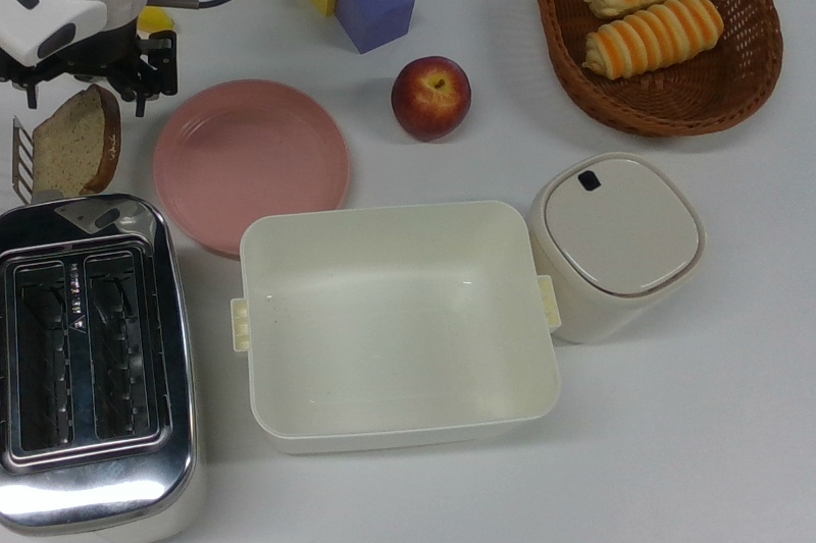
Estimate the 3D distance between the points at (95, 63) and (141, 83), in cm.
7.7
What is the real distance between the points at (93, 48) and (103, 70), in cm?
5.9
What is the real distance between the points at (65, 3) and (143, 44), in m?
0.131
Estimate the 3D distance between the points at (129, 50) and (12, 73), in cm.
10.9
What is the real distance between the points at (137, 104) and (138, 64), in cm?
4.3
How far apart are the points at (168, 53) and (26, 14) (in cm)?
15.2
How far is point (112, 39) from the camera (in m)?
0.678
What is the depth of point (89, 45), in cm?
67.7
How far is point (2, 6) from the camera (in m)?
0.611
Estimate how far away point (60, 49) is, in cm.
68.7
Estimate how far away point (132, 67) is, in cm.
76.7
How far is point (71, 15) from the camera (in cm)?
61.3
